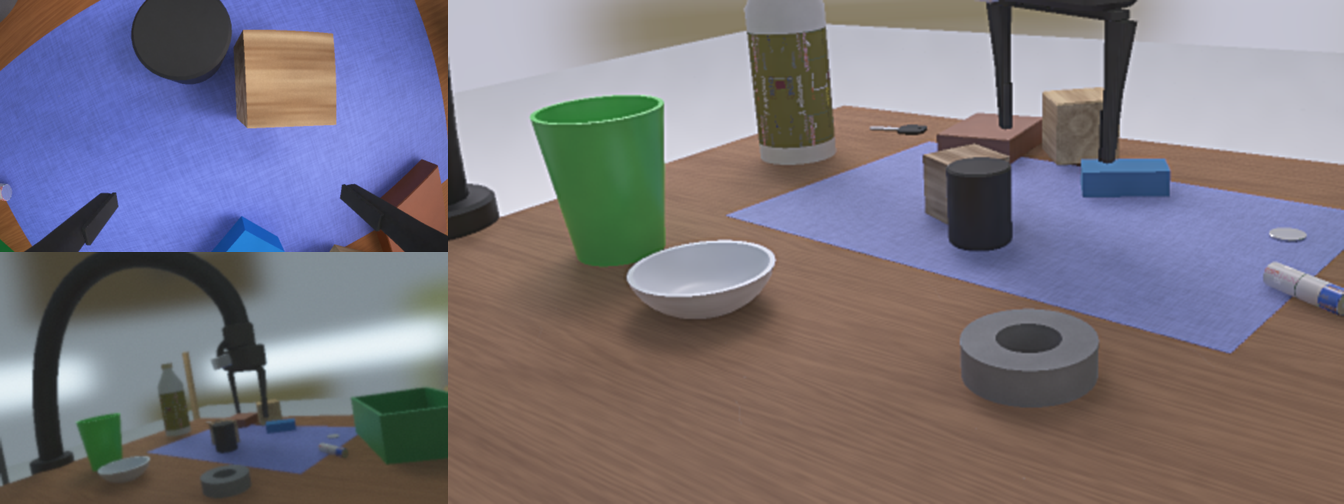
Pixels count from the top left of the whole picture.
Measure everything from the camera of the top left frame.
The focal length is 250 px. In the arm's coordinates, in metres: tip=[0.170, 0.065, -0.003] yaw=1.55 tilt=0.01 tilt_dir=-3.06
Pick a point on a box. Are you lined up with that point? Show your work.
Box: pixel (418, 204)
Spot straight below the gripper: (226, 167)
Offset right in the image ≈ 0.152 m
Offset up in the image ≈ -0.033 m
Image right, in the arm's axes = (cos(yaw), sin(yaw)) = (cos(1.55), sin(1.55)) = (0.021, 1.000)
Image up, in the arm's axes = (-sin(yaw), cos(yaw)) = (-1.000, 0.021)
Move = offset right × image right + offset up × image up = 0.152 × (0.021, 1.000) + (-0.033) × (-1.000, 0.021) = (0.036, 0.151) m
Target = tip + move = (0.170, 0.065) + (0.036, 0.151) = (0.206, 0.216) m
Distance to move = √(0.036² + 0.151²) = 0.155 m
Lined up (within 0.02 m)? 0.155 ≥ 0.02, so no
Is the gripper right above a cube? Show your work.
Cube: pixel (285, 78)
Spot straight below the gripper: (226, 167)
Offset right in the image ≈ 0.024 m
Offset up in the image ≈ 0.054 m
Image right, in the arm's axes = (cos(yaw), sin(yaw)) = (cos(1.55), sin(1.55)) = (0.021, 1.000)
Image up, in the arm's axes = (-sin(yaw), cos(yaw)) = (-1.000, 0.021)
Move = offset right × image right + offset up × image up = 0.024 × (0.021, 1.000) + 0.054 × (-1.000, 0.021) = (-0.053, 0.025) m
Target = tip + move = (0.170, 0.065) + (-0.053, 0.025) = (0.117, 0.090) m
Distance to move = √((-0.053)² + 0.025²) = 0.059 m
Lined up (within 0.02 m)? 0.059 ≥ 0.02, so no
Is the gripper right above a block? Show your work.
Block: pixel (242, 251)
Spot straight below the gripper: (226, 167)
Offset right in the image ≈ 0.009 m
Offset up in the image ≈ -0.053 m
Image right, in the arm's axes = (cos(yaw), sin(yaw)) = (cos(1.55), sin(1.55)) = (0.021, 1.000)
Image up, in the arm's axes = (-sin(yaw), cos(yaw)) = (-1.000, 0.021)
Move = offset right × image right + offset up × image up = 0.009 × (0.021, 1.000) + (-0.053) × (-1.000, 0.021) = (0.053, 0.008) m
Target = tip + move = (0.170, 0.065) + (0.053, 0.008) = (0.223, 0.073) m
Distance to move = √(0.053² + 0.008²) = 0.054 m
Lined up (within 0.02 m)? 0.054 ≥ 0.02, so no
